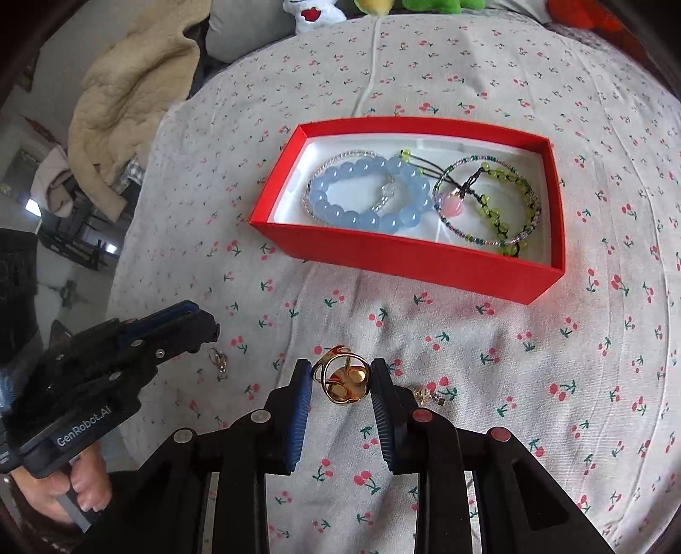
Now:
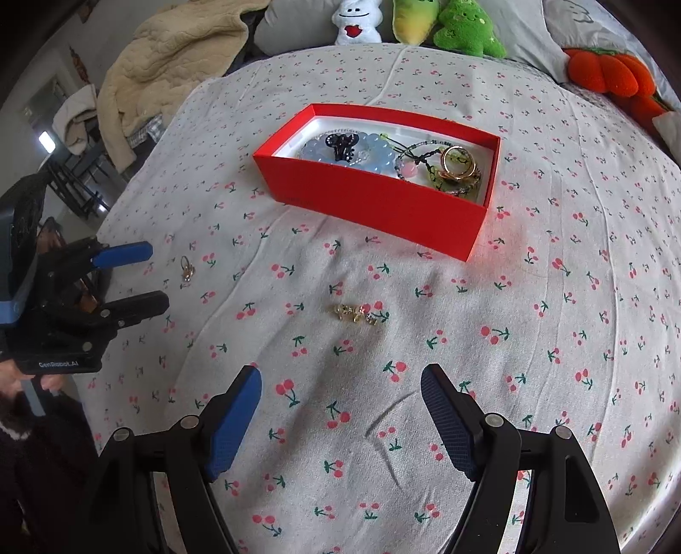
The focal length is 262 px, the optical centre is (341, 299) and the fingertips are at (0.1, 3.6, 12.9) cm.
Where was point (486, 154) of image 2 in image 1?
[534, 161]
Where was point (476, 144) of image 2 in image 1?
[520, 149]
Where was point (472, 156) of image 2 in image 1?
[524, 174]
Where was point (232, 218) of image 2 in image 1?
[249, 292]
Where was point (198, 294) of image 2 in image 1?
[241, 388]
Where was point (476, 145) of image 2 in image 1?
[519, 149]
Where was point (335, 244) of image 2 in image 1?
[380, 314]
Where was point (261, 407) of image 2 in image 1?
[343, 497]
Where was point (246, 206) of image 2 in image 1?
[260, 272]
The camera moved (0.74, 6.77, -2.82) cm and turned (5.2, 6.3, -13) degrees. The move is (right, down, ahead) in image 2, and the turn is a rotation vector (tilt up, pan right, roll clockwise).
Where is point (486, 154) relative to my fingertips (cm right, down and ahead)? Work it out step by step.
Same point in image 1: (534, 161)
Lens distortion: too large to triangulate
Depth by eye ≈ 15.8 cm
Right of the camera ≈ 11.2 cm
Down from the camera ≈ -11.2 cm
From the fingertips = (right, down, depth) - fingertips = (11.2, -11.2, 15.8) - (0.1, 3.6, 12.9) = (11.1, -14.8, 2.9) cm
Would closing now pinch that exact spot? no
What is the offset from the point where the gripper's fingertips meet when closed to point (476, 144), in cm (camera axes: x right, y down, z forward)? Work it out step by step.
Same point in image 1: (520, 149)
Lens distortion: too large to triangulate
Depth by eye ≈ 16.3 cm
Right of the camera ≈ 10.8 cm
Down from the camera ≈ -12.4 cm
From the fingertips = (right, down, depth) - fingertips = (10.8, -12.4, 16.3) - (0.1, 3.6, 12.9) = (10.7, -16.0, 3.4) cm
Would closing now pinch that exact spot? no
